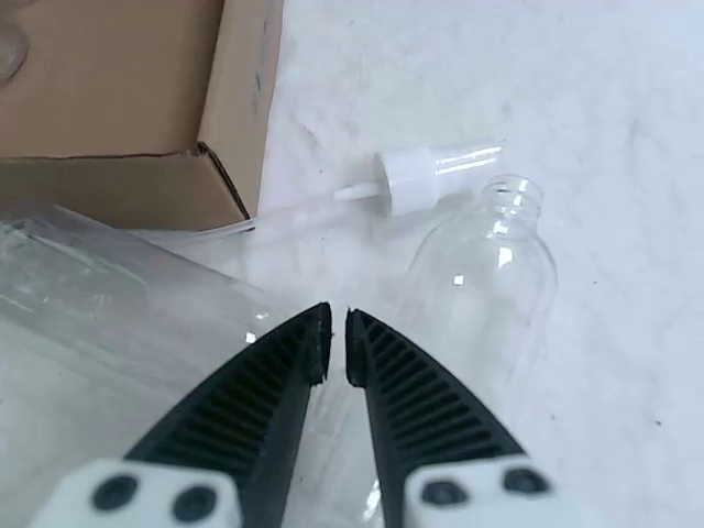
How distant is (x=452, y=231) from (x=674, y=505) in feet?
0.353

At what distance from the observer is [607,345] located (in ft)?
0.538

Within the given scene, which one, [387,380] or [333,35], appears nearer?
[387,380]

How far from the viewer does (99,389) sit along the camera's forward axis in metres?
0.159

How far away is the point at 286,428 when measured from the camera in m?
0.104

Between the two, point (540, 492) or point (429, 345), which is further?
point (429, 345)

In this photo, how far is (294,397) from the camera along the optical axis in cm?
11.1

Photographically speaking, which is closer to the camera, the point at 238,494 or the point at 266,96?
the point at 238,494

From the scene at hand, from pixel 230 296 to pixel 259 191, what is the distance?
1.63 inches

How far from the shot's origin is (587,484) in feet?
0.487

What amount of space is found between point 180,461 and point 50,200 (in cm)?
11.1

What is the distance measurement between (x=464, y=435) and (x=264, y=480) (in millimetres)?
36

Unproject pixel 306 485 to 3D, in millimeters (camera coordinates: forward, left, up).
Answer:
(149, 16, -66)

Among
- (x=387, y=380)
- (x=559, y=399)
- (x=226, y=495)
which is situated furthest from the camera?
(x=559, y=399)

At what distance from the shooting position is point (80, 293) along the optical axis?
0.169 metres

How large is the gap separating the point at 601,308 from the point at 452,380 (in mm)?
88

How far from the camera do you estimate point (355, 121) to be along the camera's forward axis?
0.651ft

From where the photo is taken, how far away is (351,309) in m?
0.169

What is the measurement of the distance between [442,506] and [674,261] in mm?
147

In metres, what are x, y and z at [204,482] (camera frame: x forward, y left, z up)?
(0.074, 0.023, -0.033)

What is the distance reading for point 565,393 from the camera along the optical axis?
0.520ft

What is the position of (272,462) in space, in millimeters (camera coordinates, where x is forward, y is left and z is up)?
(92, 16, -37)

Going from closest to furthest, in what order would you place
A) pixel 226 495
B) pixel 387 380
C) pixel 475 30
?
pixel 226 495, pixel 387 380, pixel 475 30
